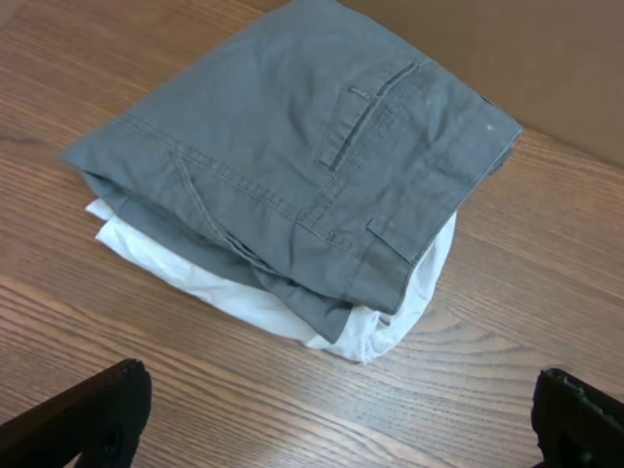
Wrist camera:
Q1. Compute the depth of the grey garment near <293, 167> in camera coordinates.
A1. 12.3 in

Q2. How far away is the cream garment near <376, 330> from the hand's fingertips?
A2. 11.0 in

Q3. hand lined up w/ the grey garment near <293, 167> to within 0.9 in? Return a boolean.
A3. false

